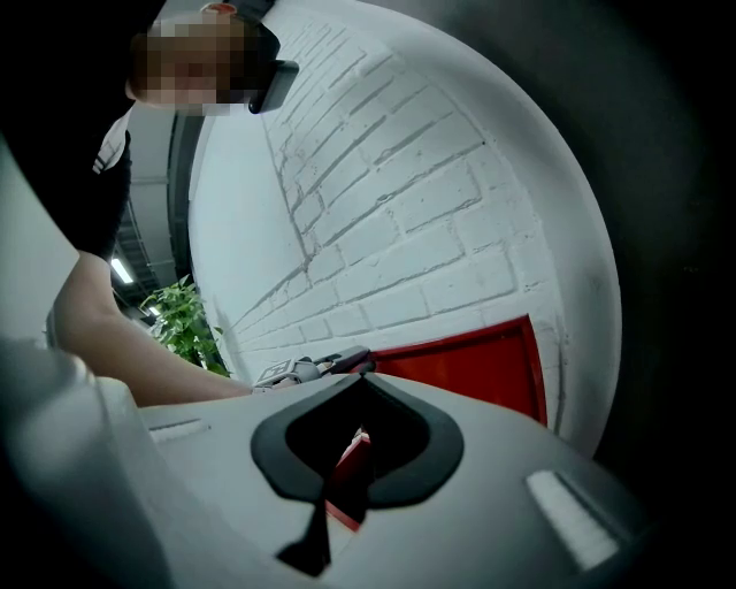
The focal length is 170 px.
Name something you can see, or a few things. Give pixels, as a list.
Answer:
- box (465, 366)
- thin red strip (349, 465)

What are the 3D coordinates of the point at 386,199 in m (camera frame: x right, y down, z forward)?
(0.026, -0.136, 0.243)

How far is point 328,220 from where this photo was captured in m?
0.315

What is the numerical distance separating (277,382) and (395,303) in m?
0.210

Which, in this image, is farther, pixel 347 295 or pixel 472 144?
pixel 347 295

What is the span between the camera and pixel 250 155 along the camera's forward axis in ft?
1.478

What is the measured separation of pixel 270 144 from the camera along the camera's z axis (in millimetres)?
376

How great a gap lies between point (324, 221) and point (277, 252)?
19.9 cm

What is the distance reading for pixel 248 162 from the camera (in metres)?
0.460

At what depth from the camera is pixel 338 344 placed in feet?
1.241

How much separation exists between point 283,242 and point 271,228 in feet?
0.240

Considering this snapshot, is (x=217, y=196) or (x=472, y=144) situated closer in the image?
(x=472, y=144)

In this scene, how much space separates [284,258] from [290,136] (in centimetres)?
31.8

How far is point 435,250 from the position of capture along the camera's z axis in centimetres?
22.3

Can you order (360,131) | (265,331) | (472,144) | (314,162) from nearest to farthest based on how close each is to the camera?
(472,144), (360,131), (314,162), (265,331)

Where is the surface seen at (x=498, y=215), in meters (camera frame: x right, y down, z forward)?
(0.152, -0.088, 0.168)

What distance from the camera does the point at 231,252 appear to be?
0.637 meters

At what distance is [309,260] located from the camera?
36.6 cm
